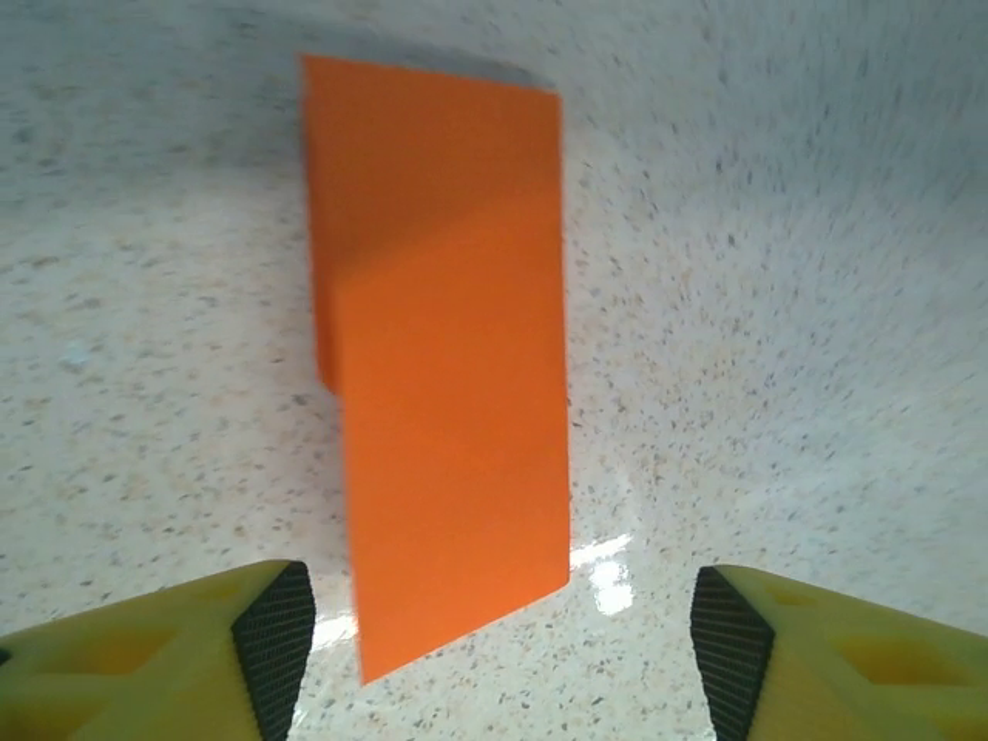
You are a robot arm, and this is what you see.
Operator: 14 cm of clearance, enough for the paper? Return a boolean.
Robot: true
